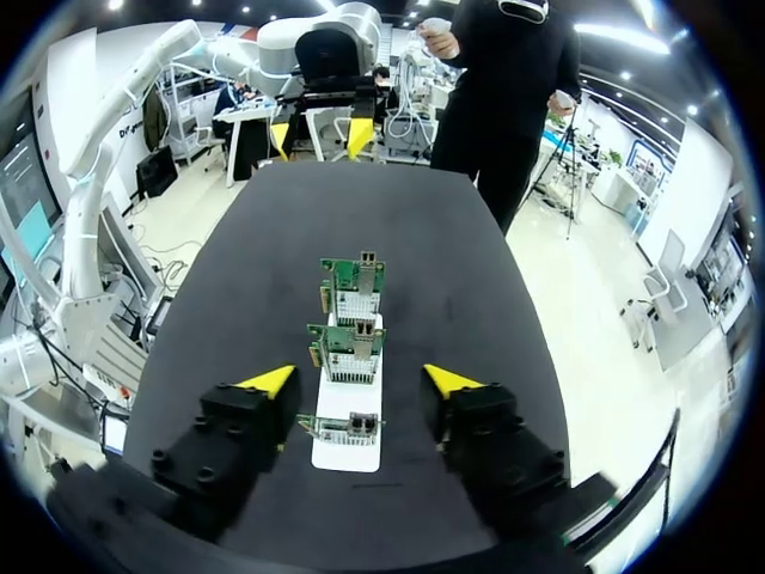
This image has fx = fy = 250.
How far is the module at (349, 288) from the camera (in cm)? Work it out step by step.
True span ~ 6.7 cm
Endpoints: (320, 288), (381, 288)
Apparent span = 381 - 320 = 61 px
Depth = focal length * true span / apparent span = 250 * 6.7 / 61 = 27.5 cm
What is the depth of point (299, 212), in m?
0.546
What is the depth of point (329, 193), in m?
0.599
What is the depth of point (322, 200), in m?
0.578
